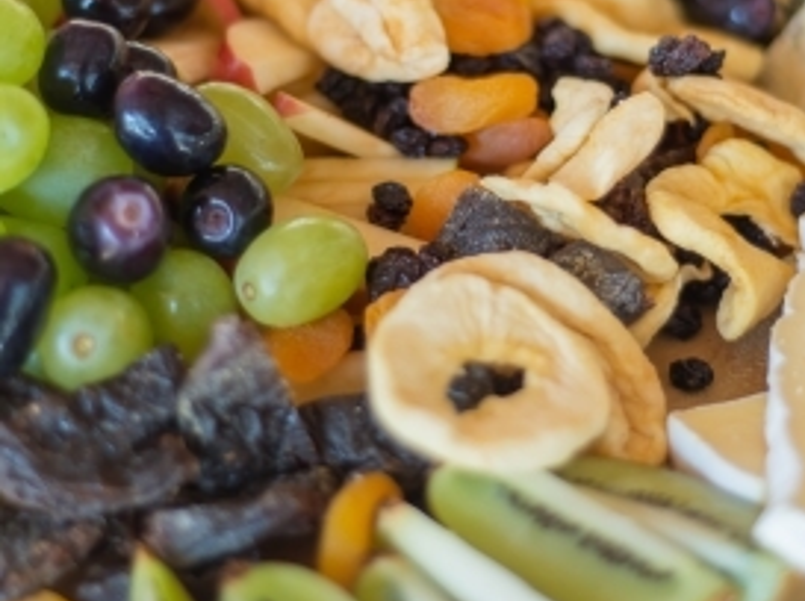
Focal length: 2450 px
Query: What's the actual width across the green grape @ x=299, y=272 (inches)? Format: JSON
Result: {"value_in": 0.8}
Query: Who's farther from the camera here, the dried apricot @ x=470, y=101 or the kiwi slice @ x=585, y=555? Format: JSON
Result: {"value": "dried apricot"}
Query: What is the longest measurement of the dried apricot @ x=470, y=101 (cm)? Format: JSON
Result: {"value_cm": 2.7}
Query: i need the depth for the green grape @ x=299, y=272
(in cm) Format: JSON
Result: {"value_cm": 47.2}
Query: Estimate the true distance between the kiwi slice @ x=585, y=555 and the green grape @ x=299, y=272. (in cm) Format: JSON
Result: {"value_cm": 7.9}
